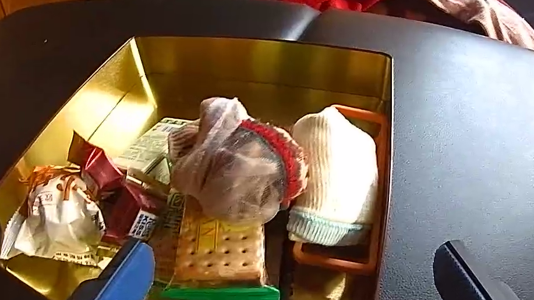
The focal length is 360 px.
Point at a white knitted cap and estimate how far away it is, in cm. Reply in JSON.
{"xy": [335, 186], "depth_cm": 18.7}
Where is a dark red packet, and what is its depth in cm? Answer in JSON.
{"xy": [108, 173], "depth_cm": 20.3}
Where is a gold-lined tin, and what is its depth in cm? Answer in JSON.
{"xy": [259, 57], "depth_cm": 34.0}
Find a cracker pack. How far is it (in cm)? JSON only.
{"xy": [218, 249], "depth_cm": 17.9}
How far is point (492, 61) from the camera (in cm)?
40.7
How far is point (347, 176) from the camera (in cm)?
19.2
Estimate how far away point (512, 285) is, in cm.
20.2
